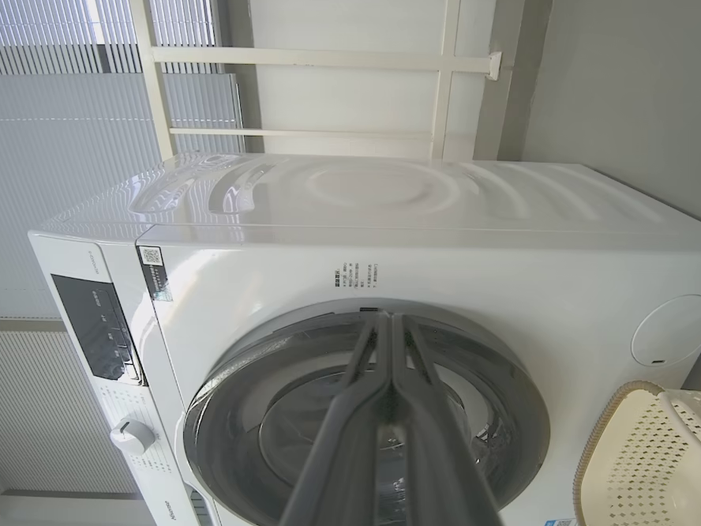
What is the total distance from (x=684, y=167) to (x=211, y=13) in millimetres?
1073

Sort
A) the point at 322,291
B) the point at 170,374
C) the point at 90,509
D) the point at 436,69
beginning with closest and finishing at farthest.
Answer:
the point at 322,291 < the point at 170,374 < the point at 436,69 < the point at 90,509

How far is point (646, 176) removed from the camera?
1.781 ft

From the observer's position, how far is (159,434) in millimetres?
523

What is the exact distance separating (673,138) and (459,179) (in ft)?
0.987

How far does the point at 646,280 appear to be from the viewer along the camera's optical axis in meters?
0.374

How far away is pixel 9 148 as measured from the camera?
115.9cm

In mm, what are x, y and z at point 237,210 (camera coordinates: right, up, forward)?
(-130, 60, 455)

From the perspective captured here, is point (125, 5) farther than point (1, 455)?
No

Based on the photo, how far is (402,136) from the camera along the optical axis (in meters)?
1.074

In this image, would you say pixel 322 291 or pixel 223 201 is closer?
pixel 322 291

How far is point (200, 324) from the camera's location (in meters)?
0.428

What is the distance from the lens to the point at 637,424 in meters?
0.436

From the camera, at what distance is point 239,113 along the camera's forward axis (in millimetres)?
1078

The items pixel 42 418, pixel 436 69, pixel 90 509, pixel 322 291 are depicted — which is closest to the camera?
pixel 322 291

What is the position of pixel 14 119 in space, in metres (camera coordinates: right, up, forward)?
(-0.954, 0.408, 1.121)

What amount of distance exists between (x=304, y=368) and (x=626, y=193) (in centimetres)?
50.0

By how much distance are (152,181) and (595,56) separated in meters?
0.786

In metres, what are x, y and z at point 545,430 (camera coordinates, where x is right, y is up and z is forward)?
(0.227, -0.195, 0.426)

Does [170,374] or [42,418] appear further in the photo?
[42,418]

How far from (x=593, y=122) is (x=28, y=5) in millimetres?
1370

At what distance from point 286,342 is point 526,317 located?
0.833 feet

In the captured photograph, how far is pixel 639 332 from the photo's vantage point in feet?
1.321
